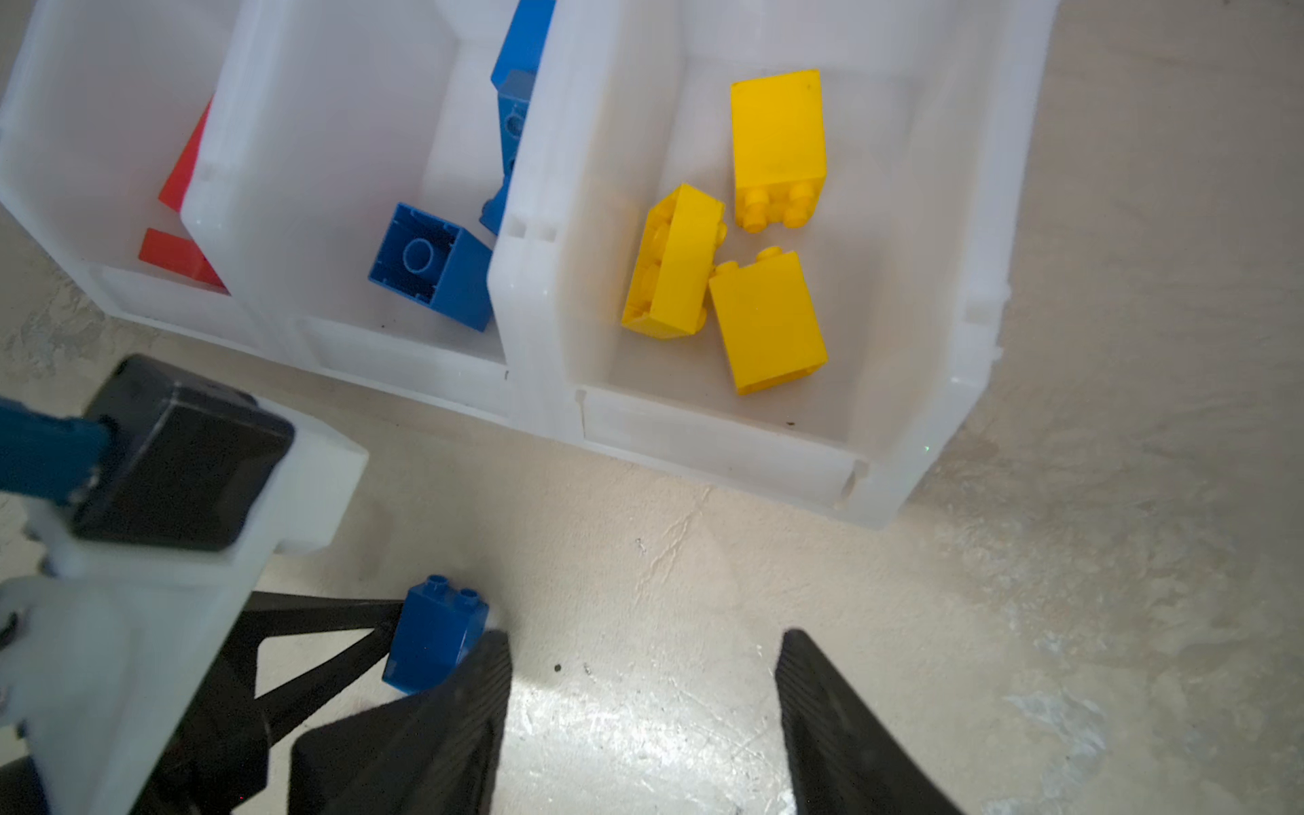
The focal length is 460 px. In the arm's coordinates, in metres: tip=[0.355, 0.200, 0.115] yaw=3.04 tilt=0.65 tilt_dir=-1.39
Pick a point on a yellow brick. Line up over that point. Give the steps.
Yellow brick: at (763, 303)
Spot straight below the gripper: (690, 568)
Offset right in the picture: about 0.032 m
Offset up in the picture: about 0.092 m
Picture right, in the arm's axes = (cos(yaw), sin(yaw)) = (cos(3.04), sin(3.04)) = (-0.995, 0.101)
Picture up, in the arm's axes = (-sin(yaw), cos(yaw)) = (-0.101, -0.995)
Move = offset right * picture right + offset up * picture up = 0.032 * (-0.995, 0.101) + 0.092 * (-0.101, -0.995) = (-0.041, -0.088) m
Target = tip + move = (0.355, 0.200) + (-0.041, -0.088) = (0.314, 0.112) m
Length of the move = sqrt((-0.041)^2 + (-0.088)^2) = 0.097 m
Lined up before the move (within 0.02 m)? 0.097 >= 0.02, so no
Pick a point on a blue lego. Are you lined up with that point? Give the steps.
Blue lego: at (432, 261)
Spot straight below the gripper: (690, 568)
Offset right in the picture: about -0.095 m
Offset up in the picture: about 0.115 m
Picture right, in the arm's axes = (cos(yaw), sin(yaw)) = (cos(3.04), sin(3.04)) = (-0.995, 0.101)
Picture up, in the arm's axes = (-sin(yaw), cos(yaw)) = (-0.101, -0.995)
Move = offset right * picture right + offset up * picture up = -0.095 * (-0.995, 0.101) + 0.115 * (-0.101, -0.995) = (0.083, -0.124) m
Target = tip + move = (0.355, 0.200) + (0.083, -0.124) = (0.438, 0.076) m
Length of the move = sqrt(0.083^2 + (-0.124)^2) = 0.149 m
Lined up (within 0.02 m)? 0.149 >= 0.02, so no
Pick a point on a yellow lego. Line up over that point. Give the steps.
Yellow lego: at (781, 168)
Spot straight below the gripper: (690, 568)
Offset right in the picture: about 0.040 m
Offset up in the picture: about 0.139 m
Picture right, in the arm's axes = (cos(yaw), sin(yaw)) = (cos(3.04), sin(3.04)) = (-0.995, 0.101)
Picture up, in the arm's axes = (-sin(yaw), cos(yaw)) = (-0.101, -0.995)
Move = offset right * picture right + offset up * picture up = 0.040 * (-0.995, 0.101) + 0.139 * (-0.101, -0.995) = (-0.054, -0.134) m
Target = tip + move = (0.355, 0.200) + (-0.054, -0.134) = (0.301, 0.066) m
Length of the move = sqrt((-0.054)^2 + (-0.134)^2) = 0.144 m
Lined up before the move (within 0.02 m)? 0.144 >= 0.02, so no
